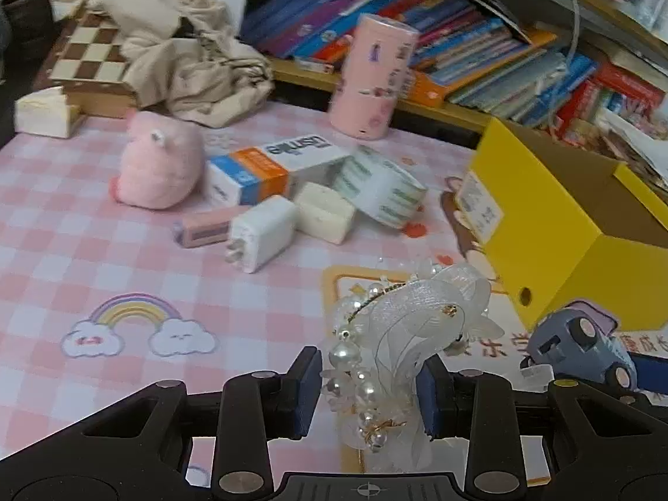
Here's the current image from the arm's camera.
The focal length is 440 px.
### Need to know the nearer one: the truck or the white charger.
the truck

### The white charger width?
about 6.8 centimetres

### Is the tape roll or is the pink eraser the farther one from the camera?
the tape roll

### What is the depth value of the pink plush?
about 31.2 centimetres

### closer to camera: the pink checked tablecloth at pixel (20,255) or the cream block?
the pink checked tablecloth

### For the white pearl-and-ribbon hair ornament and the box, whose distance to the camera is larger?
the box

